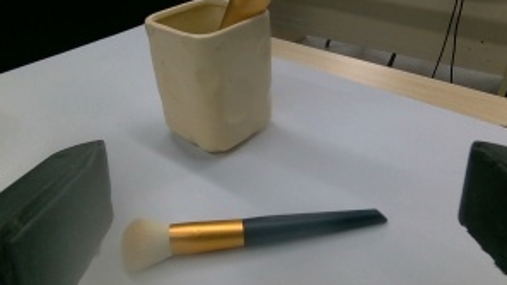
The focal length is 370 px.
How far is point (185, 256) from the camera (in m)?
0.235
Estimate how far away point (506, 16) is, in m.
1.191
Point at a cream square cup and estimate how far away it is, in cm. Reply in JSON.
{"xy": [210, 62], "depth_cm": 26.6}
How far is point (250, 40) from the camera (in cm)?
28.4
